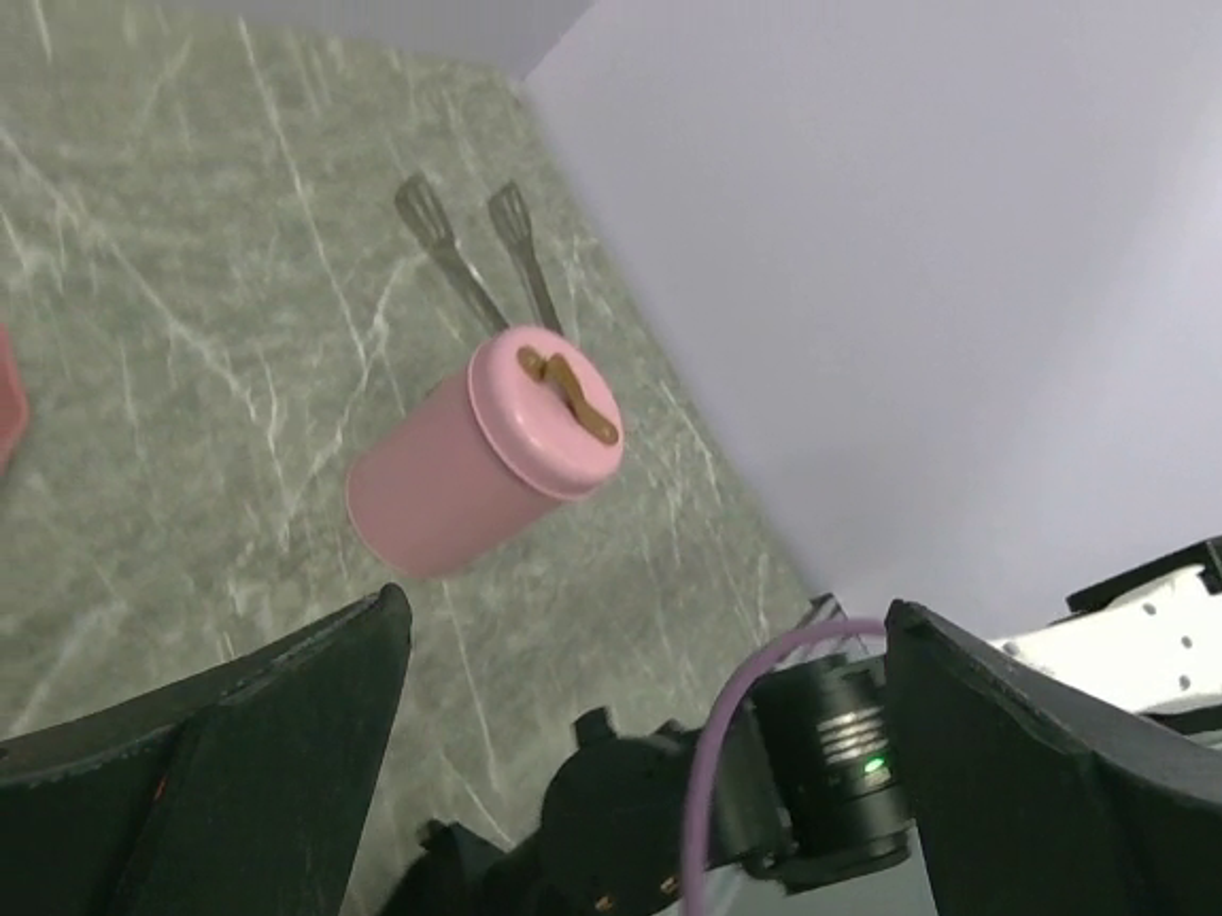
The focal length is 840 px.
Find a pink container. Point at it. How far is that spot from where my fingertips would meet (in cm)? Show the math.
Where the fingertips would meet: at (644, 614), depth ~ 14.9 cm
Pink container: at (517, 436), depth ~ 45.5 cm
Ahead = object depth - fingertip depth = 45.5 - 14.9 = 30.6 cm
Right of the fingertips ~ -8.1 cm
Down from the fingertips ~ -6.1 cm
Total distance = sqrt(ahead**2 + right**2 + down**2) = sqrt(30.6**2 + (-8.1)**2 + (-6.1)**2) = 32.2 cm
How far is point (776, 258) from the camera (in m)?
0.910
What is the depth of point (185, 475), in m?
0.471
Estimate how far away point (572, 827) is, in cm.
27.0
